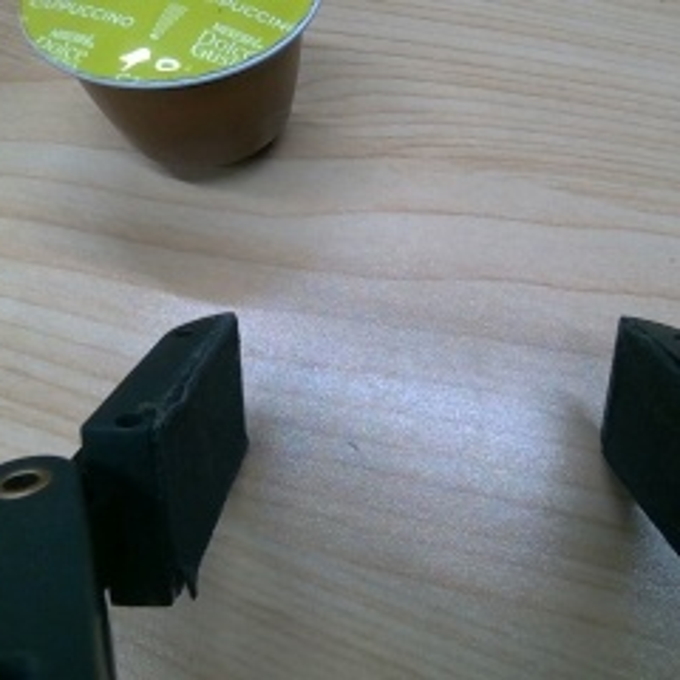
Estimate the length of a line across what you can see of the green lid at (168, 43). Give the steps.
Actual size ≈ 4.2 cm
Opposite edges: (32, 43), (284, 43)
Apparent size = 284 − 32 = 252 px
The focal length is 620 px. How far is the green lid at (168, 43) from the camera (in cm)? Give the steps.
Depth = focal length × actual size ÷ apparent size = 620 × 4.2 ÷ 252 = 10.3 cm
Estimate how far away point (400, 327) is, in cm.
11.7
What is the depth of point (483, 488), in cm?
10.2
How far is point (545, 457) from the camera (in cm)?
10.5
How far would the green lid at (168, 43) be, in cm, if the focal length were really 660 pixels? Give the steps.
Depth = focal length × actual size ÷ apparent size = 660 × 4.2 ÷ 252 = 11.0 cm
